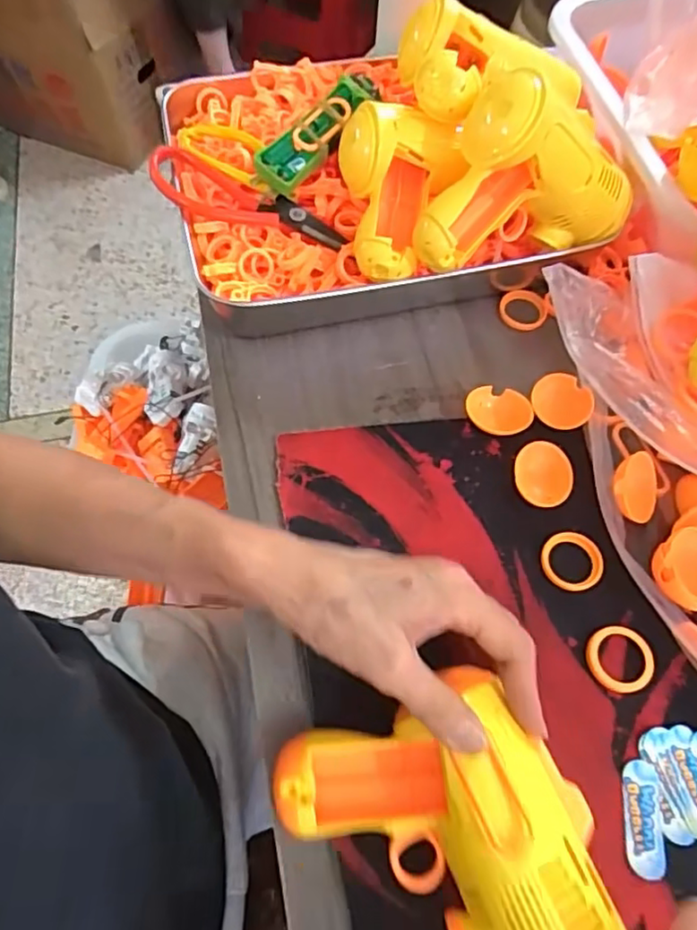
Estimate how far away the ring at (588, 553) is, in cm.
37.1
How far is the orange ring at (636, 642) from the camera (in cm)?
34.4
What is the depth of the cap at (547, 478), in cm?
39.1
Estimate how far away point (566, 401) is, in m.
0.41
